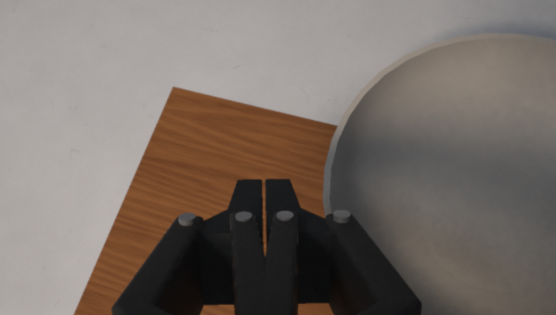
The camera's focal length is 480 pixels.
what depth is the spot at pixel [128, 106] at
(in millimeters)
292 millimeters

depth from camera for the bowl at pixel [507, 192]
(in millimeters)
252 millimeters

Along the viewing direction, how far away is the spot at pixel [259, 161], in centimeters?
27.2 centimeters

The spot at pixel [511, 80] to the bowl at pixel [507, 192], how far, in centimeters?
5.8 centimeters

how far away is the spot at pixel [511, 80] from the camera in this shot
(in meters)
0.253 meters

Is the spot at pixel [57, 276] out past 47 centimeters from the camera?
no

